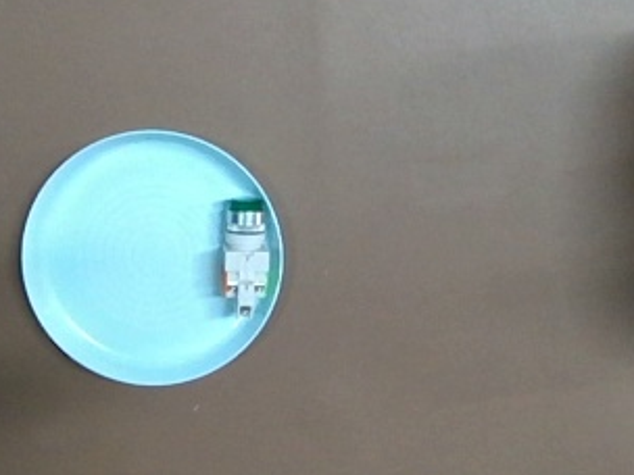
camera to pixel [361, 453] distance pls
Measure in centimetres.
62.9 centimetres
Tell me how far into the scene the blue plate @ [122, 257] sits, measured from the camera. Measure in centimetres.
57.2 centimetres
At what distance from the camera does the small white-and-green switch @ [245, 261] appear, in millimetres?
552 millimetres
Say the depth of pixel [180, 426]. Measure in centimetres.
60.5 centimetres
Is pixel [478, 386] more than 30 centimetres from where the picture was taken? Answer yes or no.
yes
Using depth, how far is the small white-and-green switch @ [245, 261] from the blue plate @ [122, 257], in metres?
0.093 metres
